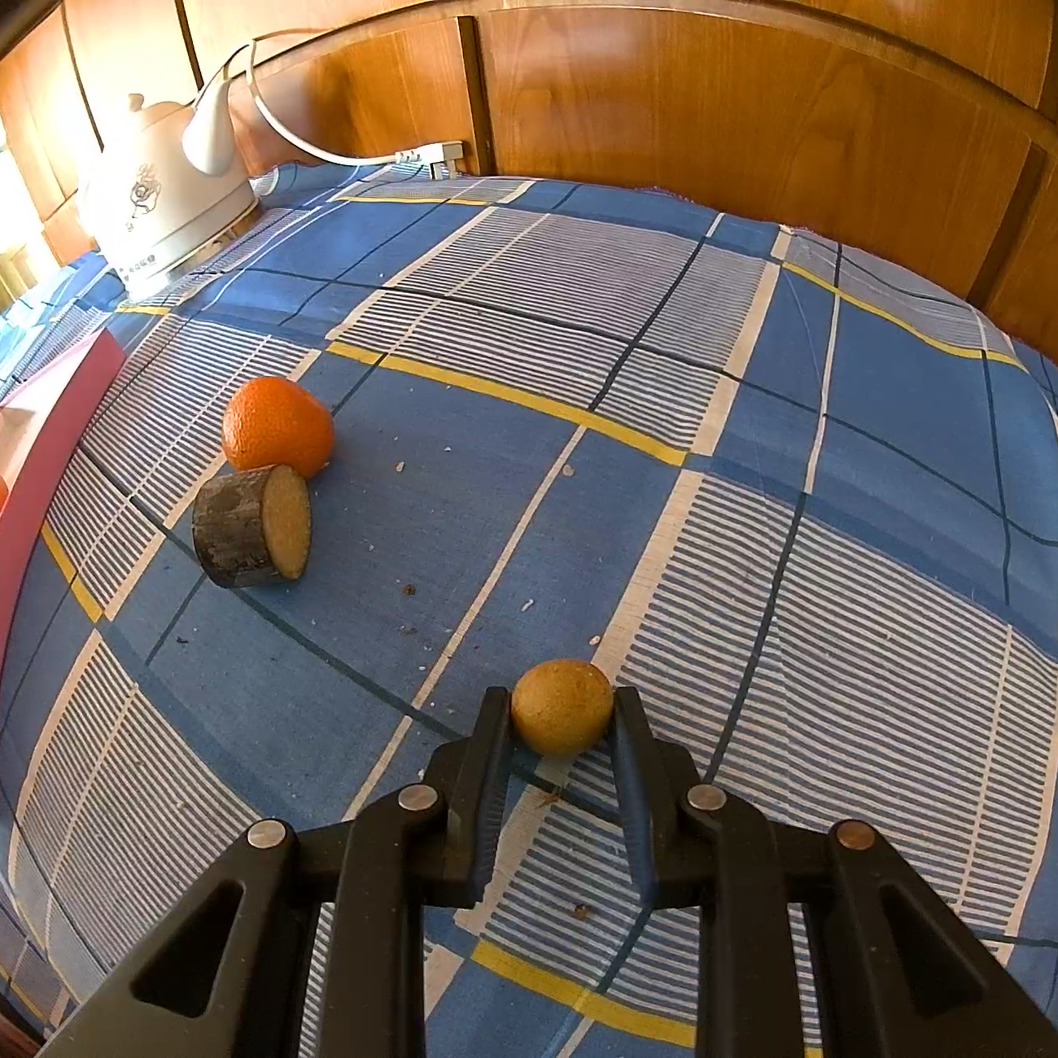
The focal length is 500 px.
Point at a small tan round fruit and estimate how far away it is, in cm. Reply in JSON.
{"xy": [563, 706], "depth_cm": 10.6}
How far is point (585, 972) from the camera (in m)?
0.091
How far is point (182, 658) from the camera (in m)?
0.131
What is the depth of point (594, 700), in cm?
10.8
